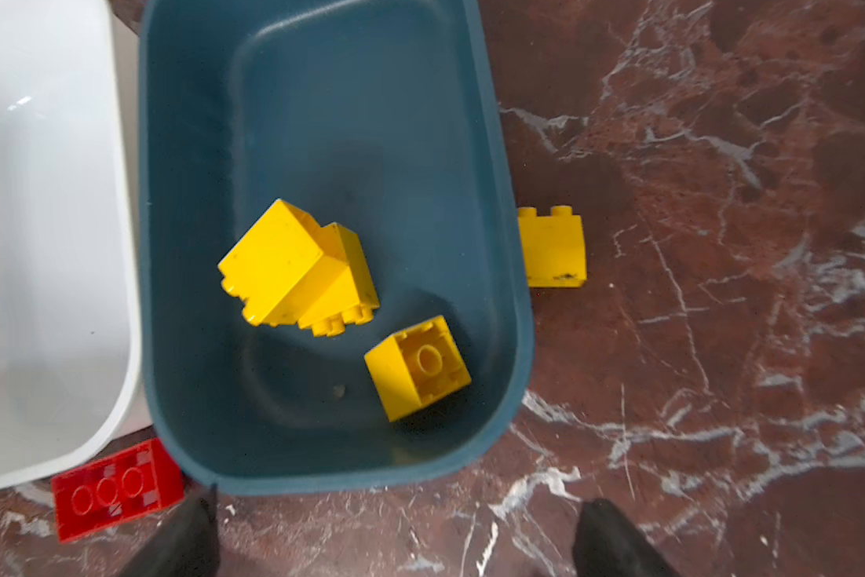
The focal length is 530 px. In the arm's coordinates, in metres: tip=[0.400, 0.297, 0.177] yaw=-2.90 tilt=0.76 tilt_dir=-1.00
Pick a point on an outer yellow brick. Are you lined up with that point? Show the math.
Outer yellow brick: at (552, 245)
Spot straight below the gripper: (465, 440)
Error right in the picture: about 0.035 m
Error up in the picture: about 0.070 m
Picture right, in the arm's axes = (cos(yaw), sin(yaw)) = (cos(-2.90), sin(-2.90)) = (-0.971, -0.239)
Picture up, in the arm's axes = (-sin(yaw), cos(yaw)) = (0.239, -0.971)
Move = error right * picture right + error up * picture up = 0.035 * (-0.971, -0.239) + 0.070 * (0.239, -0.971) = (-0.017, -0.076) m
Target = tip + move = (0.400, 0.297) + (-0.017, -0.076) = (0.383, 0.221) m
Distance to move = sqrt((-0.017)^2 + (-0.076)^2) = 0.078 m
Lined up (within 0.02 m)? 0.078 >= 0.02, so no
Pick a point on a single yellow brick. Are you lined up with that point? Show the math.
Single yellow brick: at (417, 369)
Spot straight below the gripper: (465, 440)
Error right in the picture: about -0.027 m
Error up in the picture: about 0.022 m
Picture right, in the arm's axes = (cos(yaw), sin(yaw)) = (cos(-2.90), sin(-2.90)) = (-0.971, -0.239)
Picture up, in the arm's axes = (-sin(yaw), cos(yaw)) = (0.239, -0.971)
Move = error right * picture right + error up * picture up = -0.027 * (-0.971, -0.239) + 0.022 * (0.239, -0.971) = (0.031, -0.015) m
Target = tip + move = (0.400, 0.297) + (0.031, -0.015) = (0.431, 0.282) m
Distance to move = sqrt(0.031^2 + (-0.015)^2) = 0.034 m
Lined up (within 0.02 m)? 0.034 >= 0.02, so no
